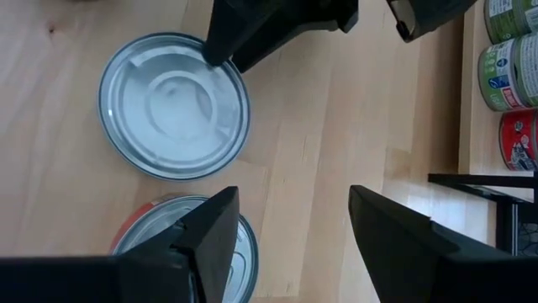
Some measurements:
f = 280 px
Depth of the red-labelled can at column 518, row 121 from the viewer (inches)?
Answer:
13.2 inches.
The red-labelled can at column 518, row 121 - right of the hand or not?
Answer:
Yes.
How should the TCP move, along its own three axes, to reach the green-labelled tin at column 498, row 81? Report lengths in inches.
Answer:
Right by 10.0 inches, then up by 0.8 inches, then forward by 8.8 inches.
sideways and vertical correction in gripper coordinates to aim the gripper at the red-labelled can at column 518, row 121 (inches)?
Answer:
Right by 11.8 inches, then down by 1.1 inches.
